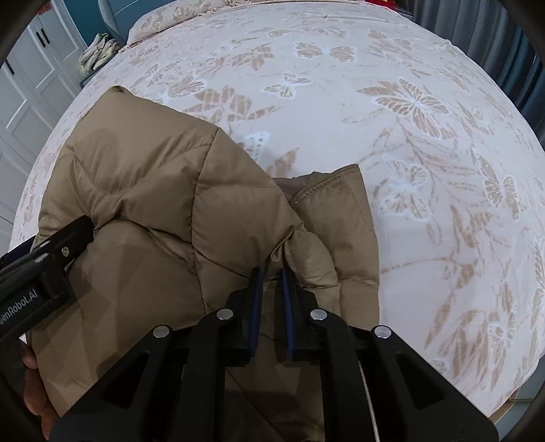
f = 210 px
Which is farther away in this picture, pixel (404,177) or pixel (154,186)?
pixel (404,177)
Estimate the extra distance from the camera to pixel (307,159) compared with pixel (400,289). (in cm)
5.4
Camera-to-pixel (276,274) range? (in cm)
11.4
